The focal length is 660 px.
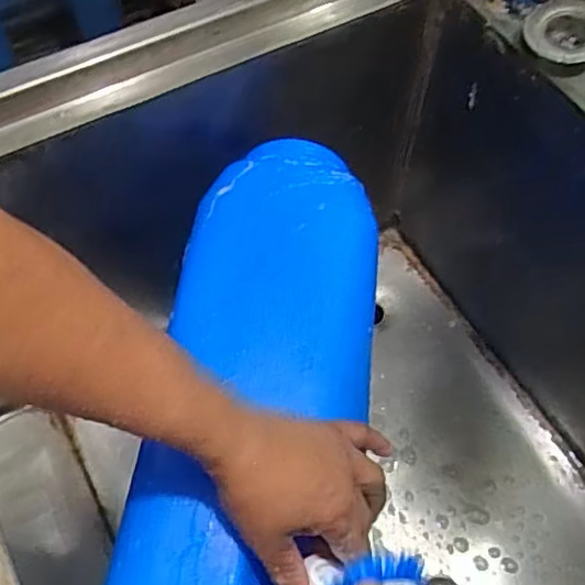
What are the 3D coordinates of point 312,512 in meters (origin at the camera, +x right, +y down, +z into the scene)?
(0.012, 0.133, 0.395)

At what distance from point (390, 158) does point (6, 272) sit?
59.5 cm

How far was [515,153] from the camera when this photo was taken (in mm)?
867

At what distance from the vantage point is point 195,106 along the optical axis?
1.938 ft

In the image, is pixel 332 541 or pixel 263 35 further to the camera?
pixel 263 35

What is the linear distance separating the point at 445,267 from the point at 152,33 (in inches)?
24.52

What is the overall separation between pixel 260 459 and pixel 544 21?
1.554ft

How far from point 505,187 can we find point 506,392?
0.279 m

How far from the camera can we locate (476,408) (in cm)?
85.0

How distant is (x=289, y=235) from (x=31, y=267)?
11.31 inches

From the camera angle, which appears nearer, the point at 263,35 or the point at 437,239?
the point at 263,35

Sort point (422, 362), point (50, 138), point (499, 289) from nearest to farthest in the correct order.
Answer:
1. point (50, 138)
2. point (422, 362)
3. point (499, 289)

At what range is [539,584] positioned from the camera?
0.734m

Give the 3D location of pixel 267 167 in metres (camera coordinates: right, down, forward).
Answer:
(-0.022, -0.113, 0.597)

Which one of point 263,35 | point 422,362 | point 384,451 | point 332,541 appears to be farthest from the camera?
point 422,362

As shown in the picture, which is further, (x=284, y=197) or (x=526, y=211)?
(x=526, y=211)

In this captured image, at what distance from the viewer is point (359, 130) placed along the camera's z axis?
0.741 m

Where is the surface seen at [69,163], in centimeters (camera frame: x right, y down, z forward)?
(-18.8, -10.9, 56.0)

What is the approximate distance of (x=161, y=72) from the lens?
0.568 metres

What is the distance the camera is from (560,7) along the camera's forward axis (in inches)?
23.45

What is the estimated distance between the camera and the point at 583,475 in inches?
31.44

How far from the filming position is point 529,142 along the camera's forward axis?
84.3 centimetres

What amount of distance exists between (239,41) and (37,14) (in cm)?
122.6
